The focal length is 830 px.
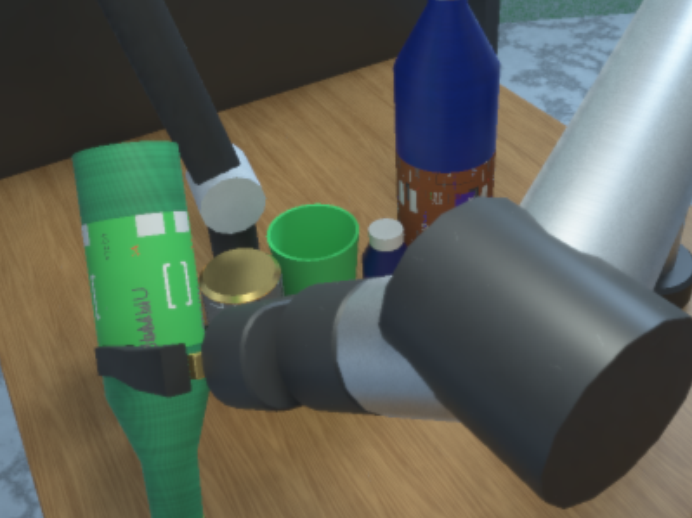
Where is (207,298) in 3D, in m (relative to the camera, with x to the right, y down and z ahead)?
(-0.109, 0.031, 0.651)

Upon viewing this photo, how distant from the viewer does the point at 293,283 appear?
0.71 m

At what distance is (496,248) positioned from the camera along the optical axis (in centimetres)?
26.6

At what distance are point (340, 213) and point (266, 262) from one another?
98mm

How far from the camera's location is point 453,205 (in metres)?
0.72

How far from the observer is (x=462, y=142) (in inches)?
26.64

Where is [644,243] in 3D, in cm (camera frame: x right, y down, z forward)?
(10.1, -0.5, 28.2)

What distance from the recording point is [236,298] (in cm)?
64.1

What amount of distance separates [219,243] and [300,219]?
0.08 m

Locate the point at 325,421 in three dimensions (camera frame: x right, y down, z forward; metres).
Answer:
(-0.017, 0.135, 0.698)

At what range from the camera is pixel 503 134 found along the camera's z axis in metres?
1.02

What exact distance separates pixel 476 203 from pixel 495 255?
1.11 inches

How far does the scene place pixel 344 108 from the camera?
1.10m

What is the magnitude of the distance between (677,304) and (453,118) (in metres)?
0.28

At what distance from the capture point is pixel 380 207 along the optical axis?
0.92 meters

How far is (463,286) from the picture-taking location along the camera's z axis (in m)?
0.26
